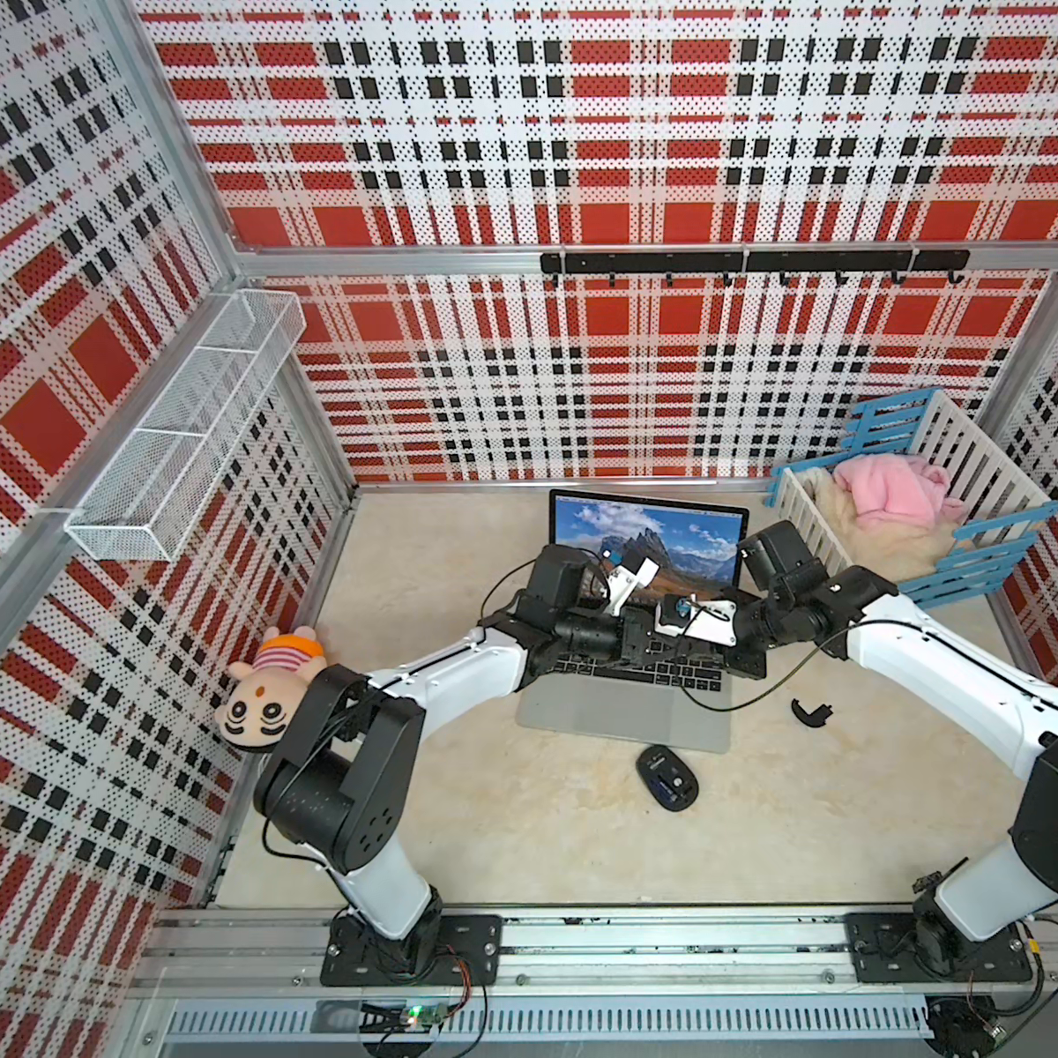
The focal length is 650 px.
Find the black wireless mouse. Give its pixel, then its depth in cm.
(669, 778), 85.2 cm
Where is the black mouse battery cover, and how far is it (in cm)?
(816, 718), 93.7 cm
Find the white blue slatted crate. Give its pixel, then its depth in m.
(911, 490), 1.025 m
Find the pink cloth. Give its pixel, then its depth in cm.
(909, 489), 102.6 cm
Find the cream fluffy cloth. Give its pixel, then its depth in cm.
(903, 554), 102.6 cm
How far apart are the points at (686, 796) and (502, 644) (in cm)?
36.0
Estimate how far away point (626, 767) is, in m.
0.891
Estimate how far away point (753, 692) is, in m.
0.962
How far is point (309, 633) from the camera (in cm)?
97.6
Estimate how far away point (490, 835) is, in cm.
84.0
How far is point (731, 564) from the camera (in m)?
0.982
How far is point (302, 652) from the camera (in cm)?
94.8
